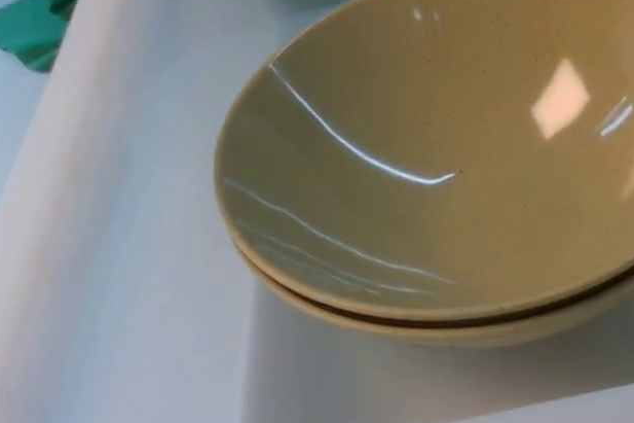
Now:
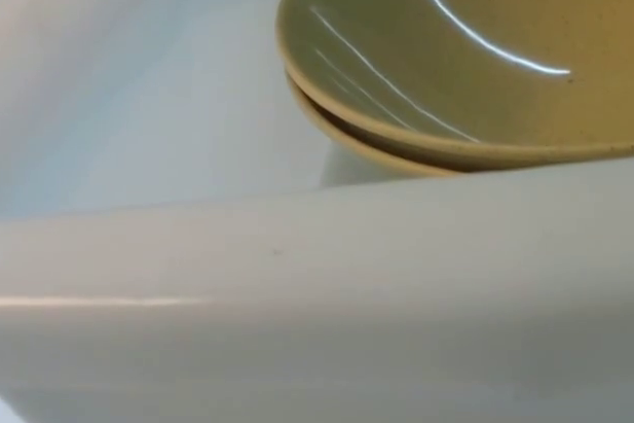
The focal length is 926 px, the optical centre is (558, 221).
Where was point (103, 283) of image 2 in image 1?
out of view
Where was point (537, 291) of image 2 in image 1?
out of view
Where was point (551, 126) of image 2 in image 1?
[446, 230]
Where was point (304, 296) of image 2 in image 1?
out of view
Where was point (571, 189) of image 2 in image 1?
out of view
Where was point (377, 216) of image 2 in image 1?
out of view
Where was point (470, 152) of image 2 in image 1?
[392, 328]
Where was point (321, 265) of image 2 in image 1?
out of view
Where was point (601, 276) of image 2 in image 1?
out of view
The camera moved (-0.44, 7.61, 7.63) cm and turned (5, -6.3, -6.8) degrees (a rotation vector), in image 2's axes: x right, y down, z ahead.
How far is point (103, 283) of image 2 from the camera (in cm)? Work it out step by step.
Same point in image 1: out of view, so can't triangulate
Depth by eye ≈ 13.0 cm
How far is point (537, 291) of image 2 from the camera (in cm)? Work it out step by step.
Same point in image 1: out of view, so can't triangulate
Depth by eye ≈ 12.2 cm
